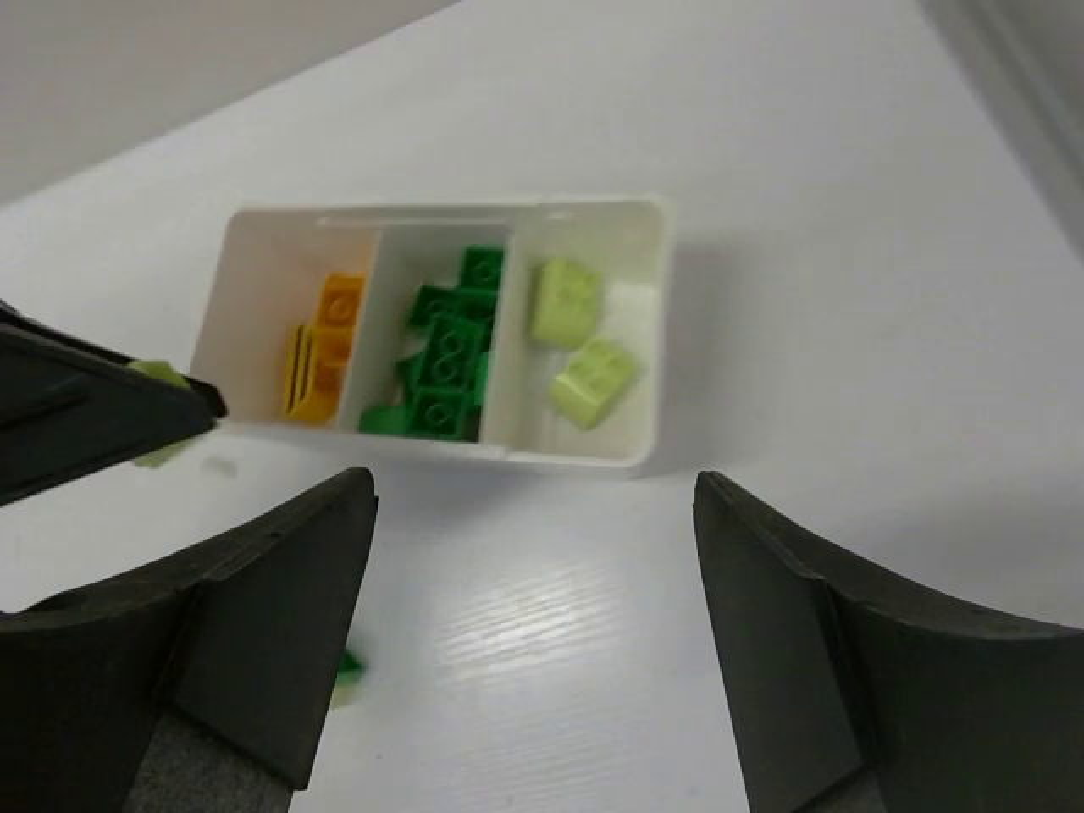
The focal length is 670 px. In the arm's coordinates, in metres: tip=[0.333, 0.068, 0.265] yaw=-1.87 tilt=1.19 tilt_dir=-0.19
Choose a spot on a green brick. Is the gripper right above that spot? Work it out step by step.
Green brick: pixel (600, 371)
Spot straight below the gripper: (665, 562)
Gap right in the picture ≈ -0.029 m
Gap up in the picture ≈ 0.108 m
Picture right, in the arm's axes = (cos(yaw), sin(yaw)) = (cos(-1.87), sin(-1.87)) = (-0.295, -0.956)
Picture up, in the arm's axes = (-sin(yaw), cos(yaw)) = (0.956, -0.295)
Move = gap right · picture right + gap up · picture up = -0.029 · (-0.295, -0.956) + 0.108 · (0.956, -0.295) = (0.112, -0.004) m
Target = tip + move = (0.333, 0.068) + (0.112, -0.004) = (0.445, 0.064) m
Length of the move = √(0.112² + (-0.004)²) = 0.112 m
Lined up (within 0.02 m)? 0.112 ≥ 0.02, so no
